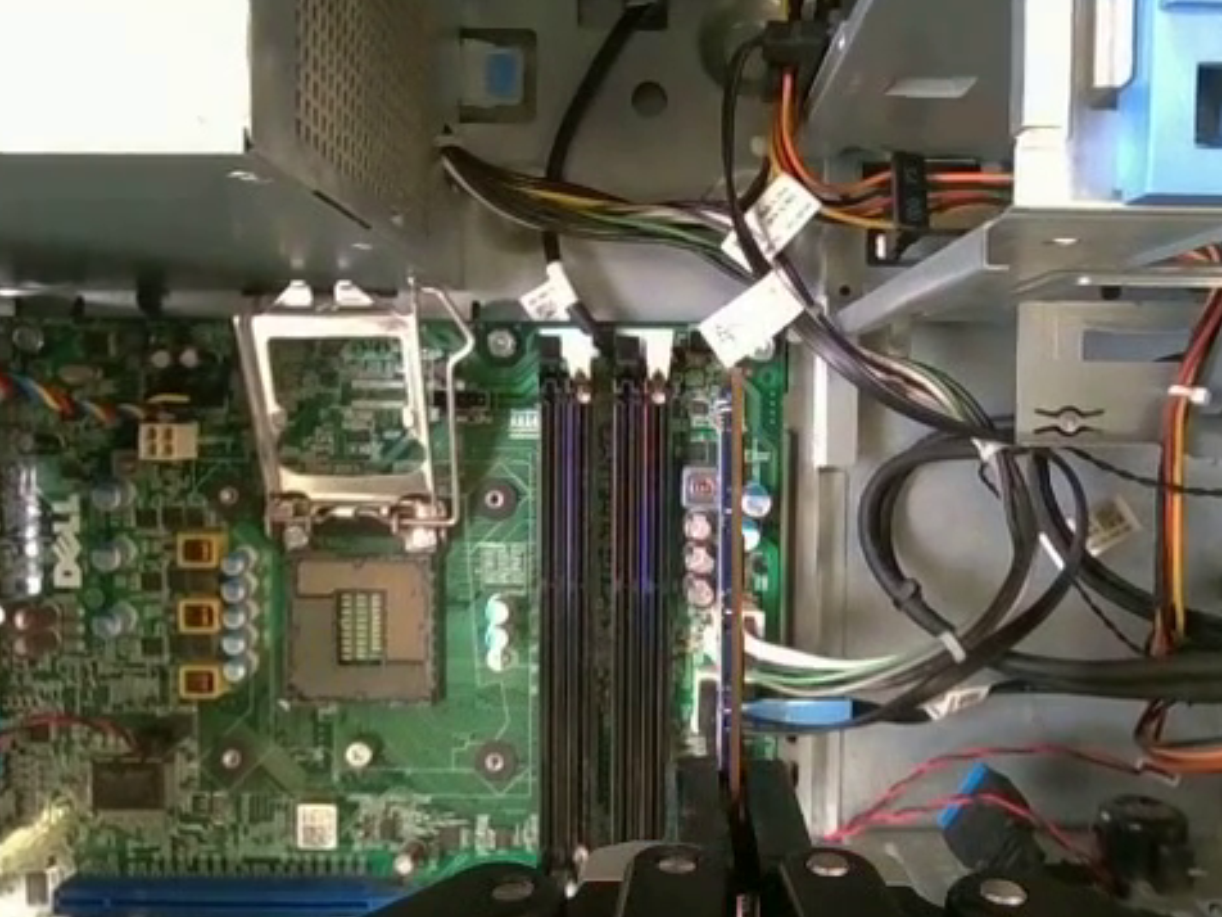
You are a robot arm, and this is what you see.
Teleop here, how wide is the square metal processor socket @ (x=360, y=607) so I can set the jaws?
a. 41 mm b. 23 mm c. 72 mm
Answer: a
